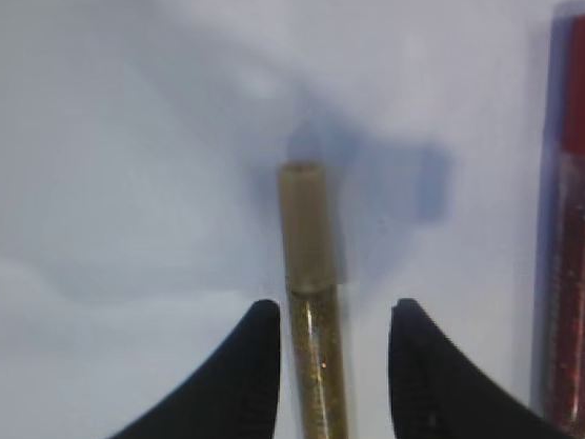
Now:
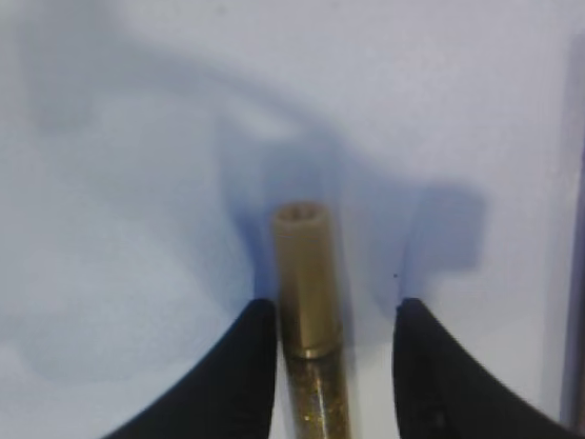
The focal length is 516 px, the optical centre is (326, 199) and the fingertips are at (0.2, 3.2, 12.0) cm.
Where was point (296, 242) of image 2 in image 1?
[297, 190]
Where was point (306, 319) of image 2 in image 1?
[304, 258]
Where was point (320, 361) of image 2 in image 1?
[316, 296]
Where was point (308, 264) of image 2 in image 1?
[307, 210]
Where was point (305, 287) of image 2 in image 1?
[304, 230]
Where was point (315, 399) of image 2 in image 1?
[311, 330]
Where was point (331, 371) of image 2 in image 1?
[327, 305]
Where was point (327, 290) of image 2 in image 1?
[323, 234]
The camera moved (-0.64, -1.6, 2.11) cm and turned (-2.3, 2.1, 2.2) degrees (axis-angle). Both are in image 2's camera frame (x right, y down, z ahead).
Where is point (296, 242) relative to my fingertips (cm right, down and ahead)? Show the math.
In image 1: (297, 190)
Lens distortion: small
Without the rotation = (297, 190) rotated by (2.3, -2.1, -2.2) degrees = (277, 171)
Shift in y = 171 - 242 = -71 px
Pixels from centre = 171 - 199 = -28 px
Depth = (focal length · move down - pixels from centre · move ahead) / shift = (516 · (-1.6) - (-28) · 2.11) / (-71) = (-825.6 - (-59.08)) / (-71) = -766.52 / (-71) = 10.8 cm
Right of the camera = (x - centre x) · depth / focal length = (296 - 326) · 10.8 / 516 = -0.6 cm
Down from the camera = (y - centre y) · depth / focal length = (242 - 199) · 10.8 / 516 = 0.9 cm
From the fingertips = (right, down, depth) - fingertips = (-0.6, 0.9, 10.8) - (0.2, 3.2, 12.0) = (-0.8, -2.3, -1.2) cm
Is that point where the fingertips would close? no
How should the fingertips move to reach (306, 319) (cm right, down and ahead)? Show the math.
In image 1: (304, 258)
Lens distortion: small
Without the rotation = (304, 258) rotated by (2.3, -2.1, -2.2) degrees = (287, 238)
Shift in y = 238 - 319 = -81 px
Pixels from centre = 238 - 199 = 39 px
Depth = (focal length · move down - pixels from centre · move ahead) / shift = (516 · (-1.6) - 39 · 2.11) / (-81) = (-825.6 - 82.29) / (-81) = -907.89 / (-81) = 11.2 cm
Right of the camera = (x - centre x) · depth / focal length = (306 - 326) · 11.2 / 516 = -0.4 cm
Down from the camera = (y - centre y) · depth / focal length = (319 - 199) · 11.2 / 516 = 2.6 cm
From the fingertips = (right, down, depth) - fingertips = (-0.4, 2.6, 11.2) - (0.2, 3.2, 12.0) = (-0.6, -0.6, -0.8) cm
Is that point where the fingertips would close? yes
